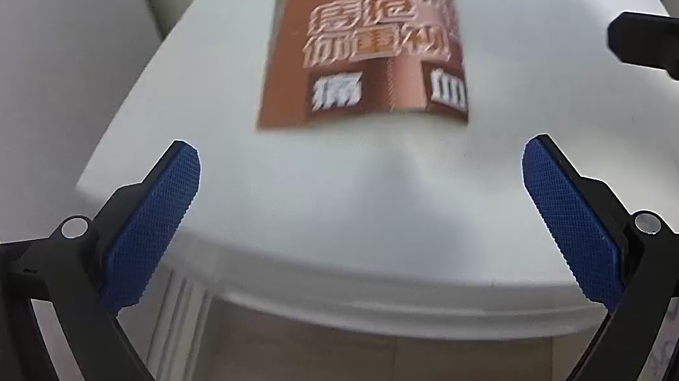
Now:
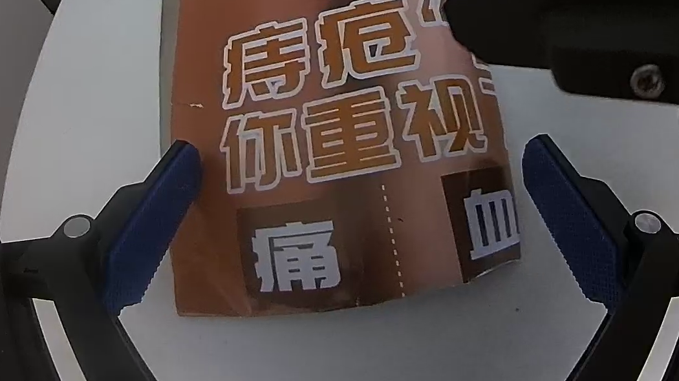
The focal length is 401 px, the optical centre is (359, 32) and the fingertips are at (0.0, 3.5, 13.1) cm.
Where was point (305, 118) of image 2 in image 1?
[353, 36]
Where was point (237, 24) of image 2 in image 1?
[321, 1]
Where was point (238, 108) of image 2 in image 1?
[317, 33]
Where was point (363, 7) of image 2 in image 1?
out of view
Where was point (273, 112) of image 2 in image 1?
[336, 34]
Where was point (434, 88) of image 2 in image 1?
[422, 27]
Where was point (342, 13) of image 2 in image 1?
out of view
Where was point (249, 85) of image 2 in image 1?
[325, 25]
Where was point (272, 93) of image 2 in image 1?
[337, 27]
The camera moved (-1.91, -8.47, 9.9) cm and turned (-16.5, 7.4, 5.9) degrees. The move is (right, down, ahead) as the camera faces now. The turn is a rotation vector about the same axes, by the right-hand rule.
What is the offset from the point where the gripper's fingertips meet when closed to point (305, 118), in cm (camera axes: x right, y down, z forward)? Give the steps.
In image 1: (353, 36)
Lens distortion: small
With the camera's turn undone = (353, 36) rotated by (16.5, -7.4, -5.9) degrees = (294, -80)
Shift in y = -80 - 118 = -198 px
Pixels from centre = -80 - 32 = -112 px
Depth = (focal length · move down - pixels from centre · move ahead) / shift = (401 · (-8.47) - (-112) · 9.9) / (-198) = (-3396.47 - (-1108.8)) / (-198) = -2287.67 / (-198) = 11.6 cm
Right of the camera = (x - centre x) · depth / focal length = (305 - 359) · 11.6 / 401 = -1.6 cm
Down from the camera = (y - centre y) · depth / focal length = (118 - 32) · 11.6 / 401 = 2.5 cm
From the fingertips = (right, down, depth) - fingertips = (-1.6, 2.5, 11.6) - (0.0, 3.5, 13.1) = (-1.6, -1.0, -1.5) cm
Would closing now pinch that exact spot? maybe
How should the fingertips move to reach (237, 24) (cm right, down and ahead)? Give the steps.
In image 1: (321, 1)
Lens distortion: small
With the camera's turn undone = (321, 1) rotated by (16.5, -7.4, -5.9) degrees = (254, -116)
Shift in y = -116 - 24 = -140 px
Pixels from centre = -116 - 32 = -148 px
Depth = (focal length · move down - pixels from centre · move ahead) / shift = (401 · (-8.47) - (-148) · 9.9) / (-140) = (-3396.47 - (-1465.2)) / (-140) = -1931.27 / (-140) = 13.8 cm
Right of the camera = (x - centre x) · depth / focal length = (237 - 359) · 13.8 / 401 = -4.2 cm
Down from the camera = (y - centre y) · depth / focal length = (24 - 32) · 13.8 / 401 = -0.3 cm
From the fingertips = (right, down, depth) - fingertips = (-4.2, -0.3, 13.8) - (0.0, 3.5, 13.1) = (-4.2, -3.8, 0.7) cm
Would closing now pinch that exact spot? no
